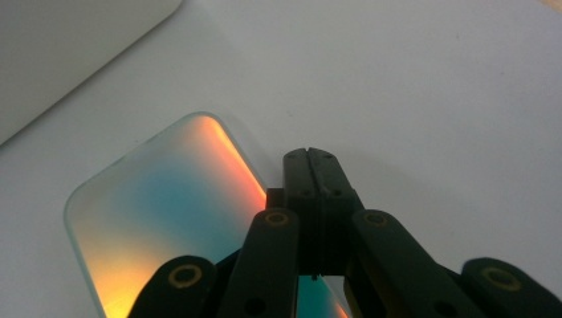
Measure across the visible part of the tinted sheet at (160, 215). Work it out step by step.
Real size ≈ 7.6 cm
Opposite edges: (81, 266), (244, 162)
Apparent size = √((244 - 81)² + (266 - 162)²) = 193 px
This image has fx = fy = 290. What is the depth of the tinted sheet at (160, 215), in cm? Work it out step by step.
Distance = focal length · real size / apparent size = 290 · 7.6 / 193 = 11.4 cm
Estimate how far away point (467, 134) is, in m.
0.118
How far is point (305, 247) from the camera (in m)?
0.075
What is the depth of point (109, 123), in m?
0.129
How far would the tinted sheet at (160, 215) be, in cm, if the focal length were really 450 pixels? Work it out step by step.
Distance = focal length · real size / apparent size = 450 · 7.6 / 193 = 17.7 cm
